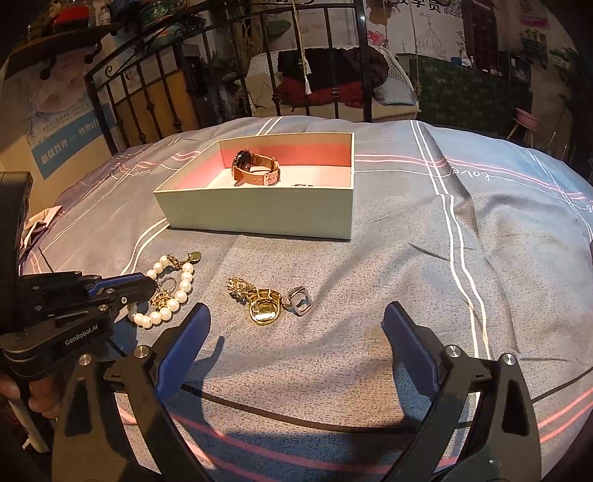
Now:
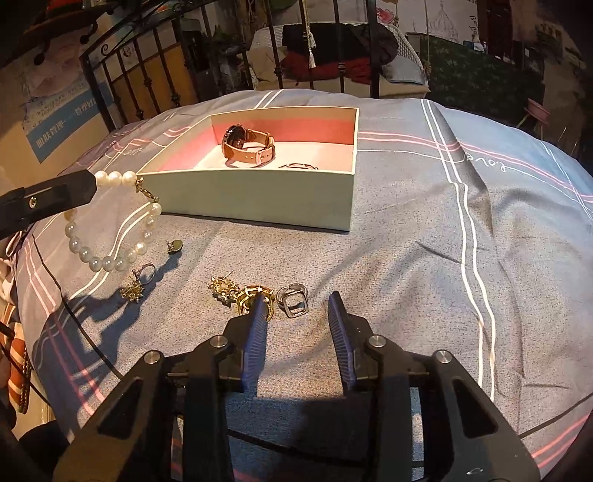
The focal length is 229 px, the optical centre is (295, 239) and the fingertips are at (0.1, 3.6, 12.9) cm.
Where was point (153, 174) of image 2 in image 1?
[171, 191]
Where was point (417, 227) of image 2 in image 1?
[409, 231]
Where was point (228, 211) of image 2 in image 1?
[240, 226]
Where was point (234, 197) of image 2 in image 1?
[249, 212]
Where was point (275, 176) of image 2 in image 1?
[284, 192]
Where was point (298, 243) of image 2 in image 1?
[307, 250]
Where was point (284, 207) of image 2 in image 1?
[293, 220]
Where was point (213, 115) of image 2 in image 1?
[221, 141]
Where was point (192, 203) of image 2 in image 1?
[207, 219]
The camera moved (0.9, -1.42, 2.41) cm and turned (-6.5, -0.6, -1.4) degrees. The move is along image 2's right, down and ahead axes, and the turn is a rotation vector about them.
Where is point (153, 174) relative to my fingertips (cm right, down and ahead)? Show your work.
In image 1: (171, 191)
Lens distortion: too large to triangulate
Depth ≈ 16.5 cm
Right of the camera ≈ -12.3 cm
Down from the camera ≈ -5.7 cm
From the fingertips = (right, down, depth) - fingertips = (-12.3, -5.7, 16.5) - (0.1, 3.6, 12.9) = (-12.4, -9.3, 3.6) cm
Between the fingers? no
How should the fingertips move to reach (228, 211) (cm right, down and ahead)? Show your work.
In image 1: (240, 226)
Lens distortion: too large to triangulate
Depth ≈ 17.6 cm
Right of the camera ≈ -5.4 cm
Down from the camera ≈ -2.3 cm
From the fingertips = (right, down, depth) - fingertips = (-5.4, -2.3, 17.6) - (0.1, 3.6, 12.9) = (-5.5, -5.9, 4.7) cm
Between the fingers? no
